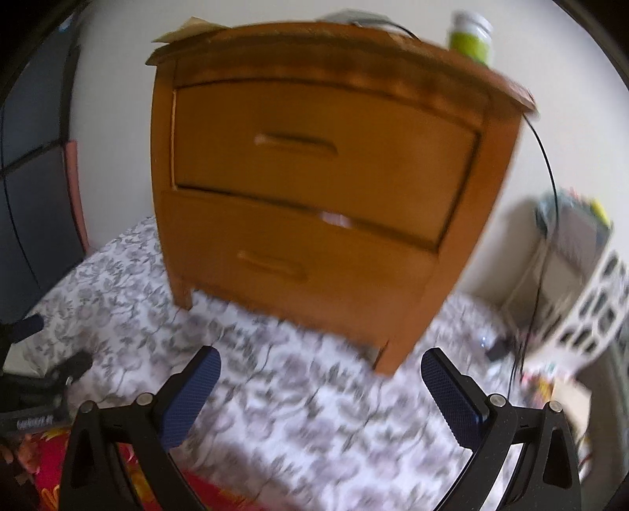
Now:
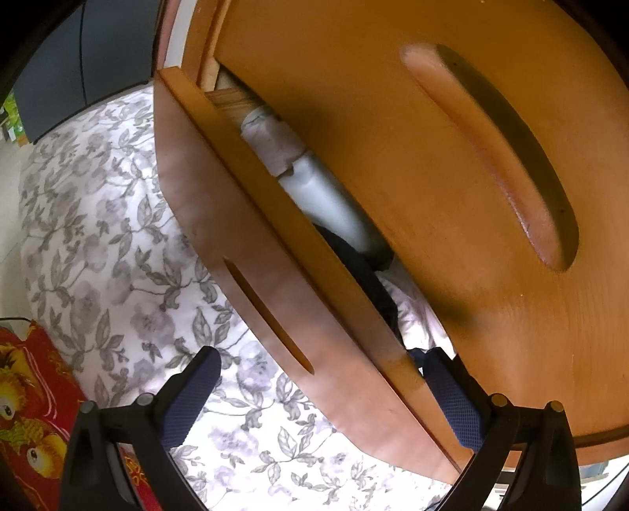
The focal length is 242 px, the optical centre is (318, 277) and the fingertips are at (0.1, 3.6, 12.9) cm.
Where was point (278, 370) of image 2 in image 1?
[306, 363]
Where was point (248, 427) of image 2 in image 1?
[313, 415]
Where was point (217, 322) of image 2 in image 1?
[245, 357]
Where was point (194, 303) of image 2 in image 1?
[223, 353]
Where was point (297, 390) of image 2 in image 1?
[331, 367]
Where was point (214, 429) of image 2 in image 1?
[289, 431]
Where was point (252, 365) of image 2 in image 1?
[287, 369]
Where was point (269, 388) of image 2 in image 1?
[309, 378]
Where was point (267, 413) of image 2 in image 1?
[319, 397]
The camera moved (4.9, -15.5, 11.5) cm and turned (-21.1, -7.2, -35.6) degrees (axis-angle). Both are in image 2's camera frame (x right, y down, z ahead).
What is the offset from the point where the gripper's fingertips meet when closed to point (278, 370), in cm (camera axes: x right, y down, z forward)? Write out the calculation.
Same point in image 1: (306, 363)
Lens distortion: small
With the camera's turn undone = (306, 363) rotated by (21.1, 7.2, 35.6) degrees = (316, 263)
Disparity in y = 263 - 370 = -107 px
Pixels from centre = 263 - 277 = -14 px
Depth = (focal length · move down - pixels from centre · move ahead) / disparity = (242 · (-15.5) - (-14) · 11.5) / (-107) = (-3751 - (-161)) / (-107) = -3590 / (-107) = 33.6 cm
Right of the camera ≈ -6.0 cm
Down from the camera ≈ 13.8 cm
Offset = (right, down, depth) - fingertips = (-6.0, 13.8, 33.6) - (0.1, 3.6, 12.9) = (-6.1, 10.2, 20.7) cm
Between the fingers? no
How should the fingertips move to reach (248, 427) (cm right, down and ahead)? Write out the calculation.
Same point in image 1: (313, 415)
Lens distortion: too large to triangulate
Estimated depth ≈ 28.5 cm
Right of the camera ≈ -10.0 cm
Down from the camera ≈ 21.4 cm
Offset = (right, down, depth) - fingertips = (-10.0, 21.4, 28.5) - (0.1, 3.6, 12.9) = (-10.1, 17.8, 15.6) cm
Between the fingers? no
